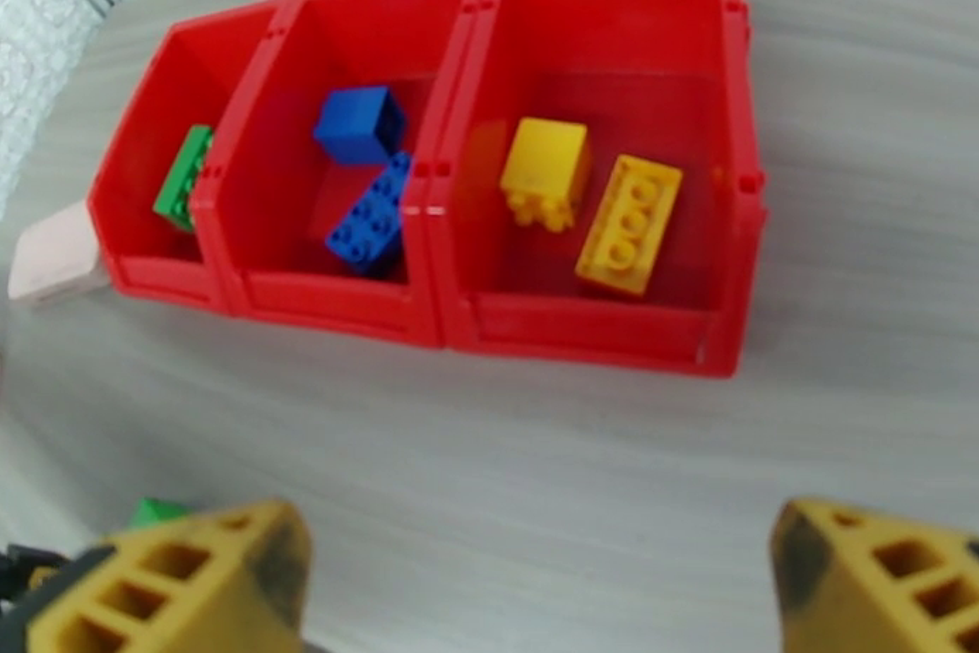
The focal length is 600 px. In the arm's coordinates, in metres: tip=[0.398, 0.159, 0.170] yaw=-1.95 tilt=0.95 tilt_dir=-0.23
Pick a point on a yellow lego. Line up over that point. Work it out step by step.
Yellow lego: pixel (623, 240)
Going straight down, the gripper lands at: (629, 524)
Gap right in the image: about 0.005 m
Gap up in the image: about 0.123 m
Image right, in the arm's axes = (cos(yaw), sin(yaw)) = (cos(-1.95), sin(-1.95)) = (-0.370, -0.929)
Image up, in the arm's axes = (-sin(yaw), cos(yaw)) = (0.929, -0.370)
Move = gap right * image right + gap up * image up = 0.005 * (-0.370, -0.929) + 0.123 * (0.929, -0.370) = (0.112, -0.050) m
Target = tip + move = (0.398, 0.159) + (0.112, -0.050) = (0.510, 0.109) m
Length of the move = sqrt(0.112^2 + (-0.050)^2) = 0.123 m
Lined up already (within 0.02 m)? 0.123 >= 0.02, so no
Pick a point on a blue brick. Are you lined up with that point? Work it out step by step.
Blue brick: pixel (360, 127)
Going straight down, the gripper lands at: (629, 524)
Gap right in the image: about -0.125 m
Gap up in the image: about 0.192 m
Image right, in the arm's axes = (cos(yaw), sin(yaw)) = (cos(-1.95), sin(-1.95)) = (-0.370, -0.929)
Image up, in the arm's axes = (-sin(yaw), cos(yaw)) = (0.929, -0.370)
Move = gap right * image right + gap up * image up = -0.125 * (-0.370, -0.929) + 0.192 * (0.929, -0.370) = (0.225, 0.045) m
Target = tip + move = (0.398, 0.159) + (0.225, 0.045) = (0.623, 0.204) m
Length of the move = sqrt(0.225^2 + 0.045^2) = 0.229 m
Lined up (within 0.02 m)? 0.229 >= 0.02, so no
